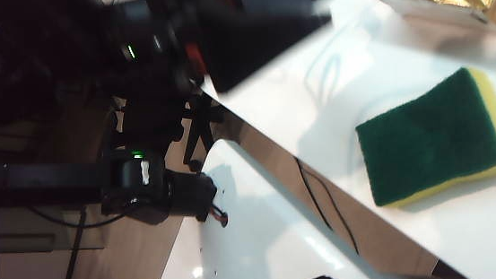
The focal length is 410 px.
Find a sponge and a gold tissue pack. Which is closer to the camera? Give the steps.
Sponge: at (447, 138), depth ≈ 27.9 cm
Gold tissue pack: at (491, 9), depth ≈ 25.2 cm
Compare the depths: 25.2 < 27.9
Closer to the camera: gold tissue pack
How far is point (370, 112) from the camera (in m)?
0.369
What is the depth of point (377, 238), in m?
1.306
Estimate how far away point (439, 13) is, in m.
0.294
